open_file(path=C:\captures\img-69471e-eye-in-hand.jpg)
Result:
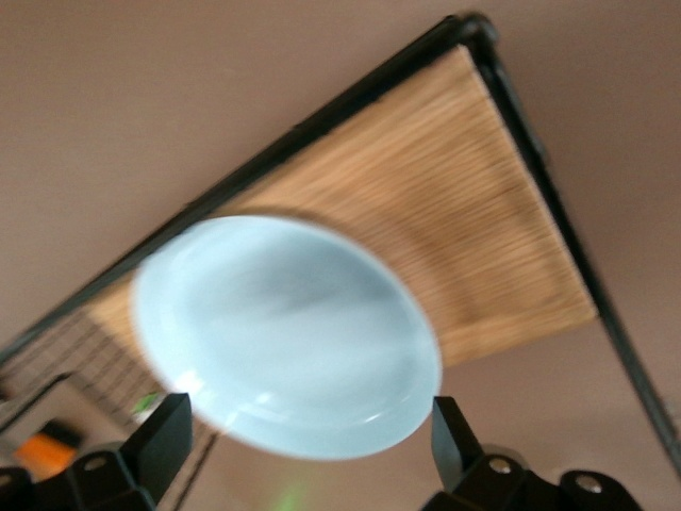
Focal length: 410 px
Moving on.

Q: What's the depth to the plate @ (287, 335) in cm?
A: 25.5 cm
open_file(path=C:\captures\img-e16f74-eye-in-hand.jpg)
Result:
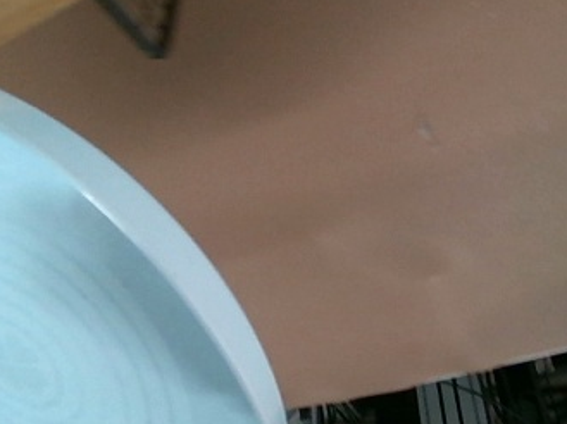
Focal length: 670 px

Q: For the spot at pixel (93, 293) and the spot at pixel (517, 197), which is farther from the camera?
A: the spot at pixel (517, 197)
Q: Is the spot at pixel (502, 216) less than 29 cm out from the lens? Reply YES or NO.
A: NO
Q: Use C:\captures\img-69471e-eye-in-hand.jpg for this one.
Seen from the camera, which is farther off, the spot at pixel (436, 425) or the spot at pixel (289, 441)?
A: the spot at pixel (289, 441)
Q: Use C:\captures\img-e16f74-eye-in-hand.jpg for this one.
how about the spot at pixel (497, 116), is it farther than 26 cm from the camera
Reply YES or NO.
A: YES
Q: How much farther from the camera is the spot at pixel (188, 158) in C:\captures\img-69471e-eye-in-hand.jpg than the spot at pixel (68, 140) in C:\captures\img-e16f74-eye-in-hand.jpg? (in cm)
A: 24.9 cm
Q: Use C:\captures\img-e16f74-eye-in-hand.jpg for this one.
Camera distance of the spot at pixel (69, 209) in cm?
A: 15.5 cm
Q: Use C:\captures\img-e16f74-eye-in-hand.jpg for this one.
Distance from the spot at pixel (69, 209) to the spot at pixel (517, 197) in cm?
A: 51.6 cm
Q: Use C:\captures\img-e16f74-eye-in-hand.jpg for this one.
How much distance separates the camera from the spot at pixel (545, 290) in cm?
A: 70.4 cm
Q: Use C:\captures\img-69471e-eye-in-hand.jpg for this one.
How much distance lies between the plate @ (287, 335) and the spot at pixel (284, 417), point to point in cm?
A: 7.2 cm
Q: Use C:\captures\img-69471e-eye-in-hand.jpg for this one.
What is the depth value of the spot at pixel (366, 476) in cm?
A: 56.8 cm
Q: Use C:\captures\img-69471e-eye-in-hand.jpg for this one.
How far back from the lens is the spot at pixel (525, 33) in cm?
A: 28.3 cm
